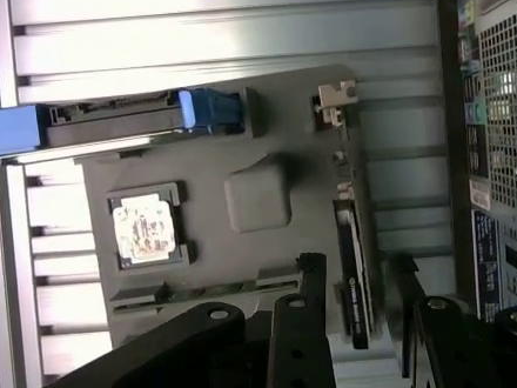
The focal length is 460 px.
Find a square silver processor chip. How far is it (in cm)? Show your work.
Pixel: (145, 227)
Endpoints: (140, 197), (149, 261)
Apparent span = √((149 − 140)² + (261 − 197)²) = 65 px
Actual span ≈ 4.8 cm
Distance from the camera = focal length × actual span / apparent span = 460 × 4.8 / 65 = 34.0 cm
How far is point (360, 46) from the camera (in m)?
0.363
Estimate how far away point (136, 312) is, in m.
0.334
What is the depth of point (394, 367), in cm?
36.6
